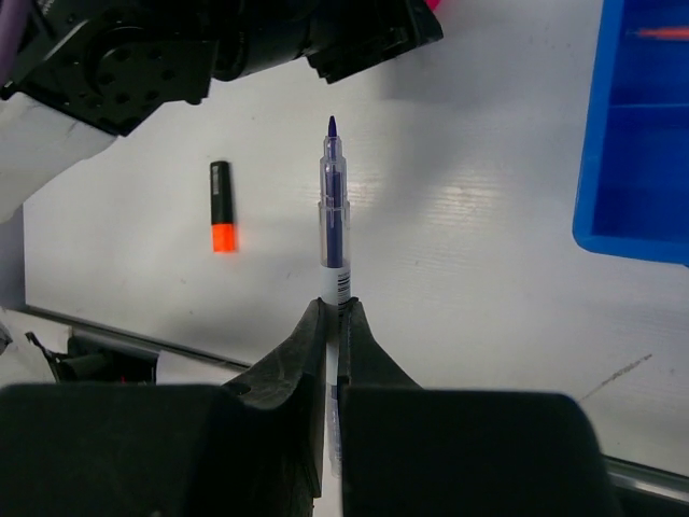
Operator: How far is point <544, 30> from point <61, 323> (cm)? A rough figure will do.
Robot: 75 cm
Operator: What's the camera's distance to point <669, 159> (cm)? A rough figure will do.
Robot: 30 cm
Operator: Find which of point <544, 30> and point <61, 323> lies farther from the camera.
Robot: point <61, 323>
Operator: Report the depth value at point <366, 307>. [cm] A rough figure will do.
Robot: 42 cm
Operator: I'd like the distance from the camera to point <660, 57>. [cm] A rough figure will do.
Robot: 29 cm
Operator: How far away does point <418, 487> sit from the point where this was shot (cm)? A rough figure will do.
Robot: 3 cm
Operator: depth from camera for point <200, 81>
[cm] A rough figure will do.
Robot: 21 cm
